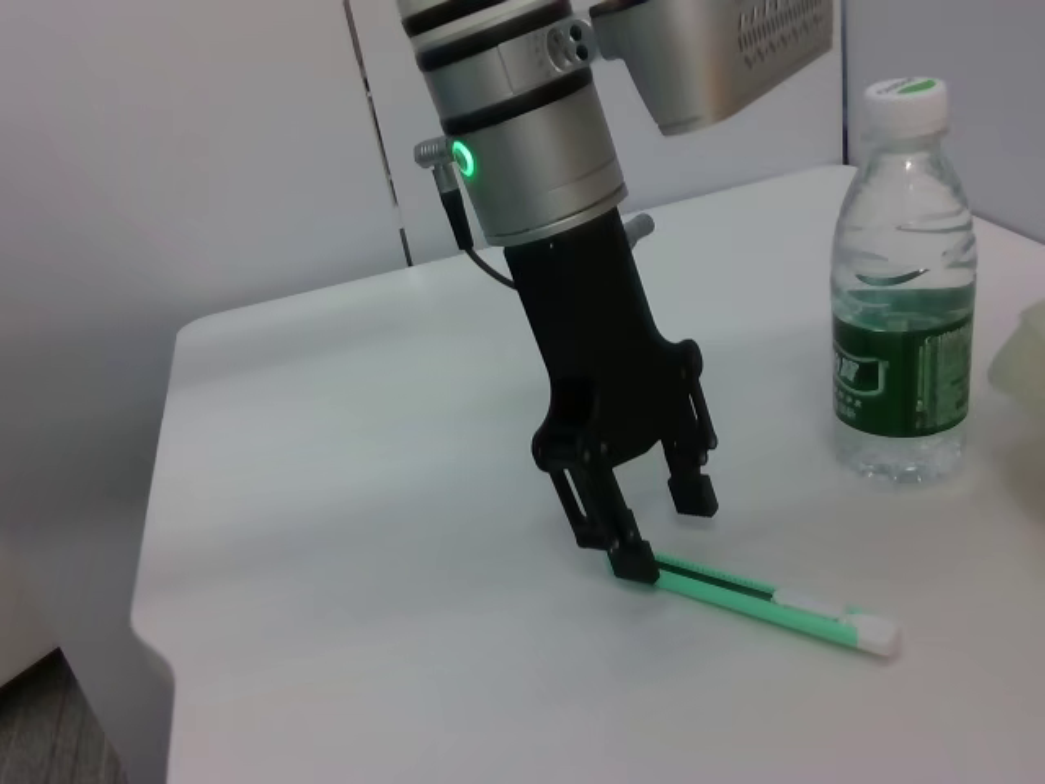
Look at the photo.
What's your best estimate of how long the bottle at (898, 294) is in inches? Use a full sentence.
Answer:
The longest measurement of the bottle at (898, 294) is around 7.0 inches.
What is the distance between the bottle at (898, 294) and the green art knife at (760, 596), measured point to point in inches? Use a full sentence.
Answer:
The real-world distance between the bottle at (898, 294) and the green art knife at (760, 596) is approximately 5.5 inches.
